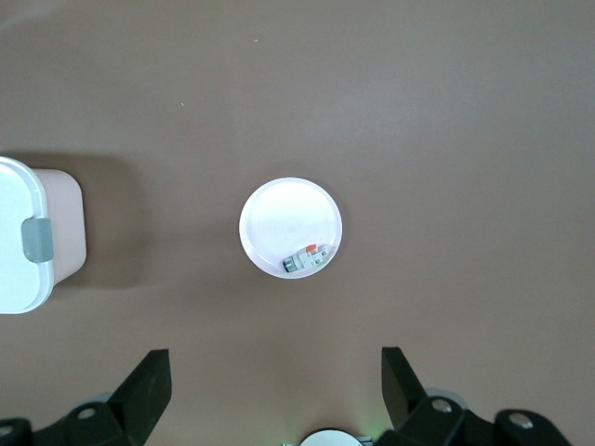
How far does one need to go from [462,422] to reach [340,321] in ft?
2.003

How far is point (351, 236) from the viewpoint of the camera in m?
0.664

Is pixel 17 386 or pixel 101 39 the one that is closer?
pixel 101 39

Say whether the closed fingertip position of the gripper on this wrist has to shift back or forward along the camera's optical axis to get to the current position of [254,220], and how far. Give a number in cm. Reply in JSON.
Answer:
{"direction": "forward", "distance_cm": 49.6}

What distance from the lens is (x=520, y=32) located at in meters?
0.594

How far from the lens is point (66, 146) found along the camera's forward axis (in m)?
0.651

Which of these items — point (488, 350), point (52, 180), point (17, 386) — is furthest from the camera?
point (17, 386)

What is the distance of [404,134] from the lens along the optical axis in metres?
0.629

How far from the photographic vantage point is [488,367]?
2.296 ft

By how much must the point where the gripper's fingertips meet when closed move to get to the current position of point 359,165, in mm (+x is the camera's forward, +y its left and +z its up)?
(477, -118, 164)

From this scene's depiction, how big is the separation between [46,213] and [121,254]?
176 mm

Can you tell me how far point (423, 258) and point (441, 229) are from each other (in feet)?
0.203

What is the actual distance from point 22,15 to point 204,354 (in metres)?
0.689

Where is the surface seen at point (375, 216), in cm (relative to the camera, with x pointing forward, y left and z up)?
(65.6, -13.8, 1.5)

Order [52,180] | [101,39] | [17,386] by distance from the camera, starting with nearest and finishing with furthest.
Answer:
1. [52,180]
2. [101,39]
3. [17,386]

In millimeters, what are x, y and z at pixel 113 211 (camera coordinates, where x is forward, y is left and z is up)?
(669, 347, 25)

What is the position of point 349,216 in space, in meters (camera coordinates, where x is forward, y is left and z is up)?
(0.657, -0.091, 0.015)

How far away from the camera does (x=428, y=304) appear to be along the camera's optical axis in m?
0.682

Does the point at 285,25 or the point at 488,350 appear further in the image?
the point at 488,350

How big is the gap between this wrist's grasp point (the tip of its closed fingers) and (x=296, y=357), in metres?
0.581

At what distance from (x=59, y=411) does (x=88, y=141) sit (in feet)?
1.852

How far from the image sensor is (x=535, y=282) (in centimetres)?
66.7

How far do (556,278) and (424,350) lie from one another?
279mm

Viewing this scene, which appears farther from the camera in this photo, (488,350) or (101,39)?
(488,350)

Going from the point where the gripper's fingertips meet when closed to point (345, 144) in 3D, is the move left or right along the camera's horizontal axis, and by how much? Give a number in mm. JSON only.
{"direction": "right", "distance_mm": 92}

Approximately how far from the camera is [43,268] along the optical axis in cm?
53.0

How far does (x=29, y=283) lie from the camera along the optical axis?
0.530 meters
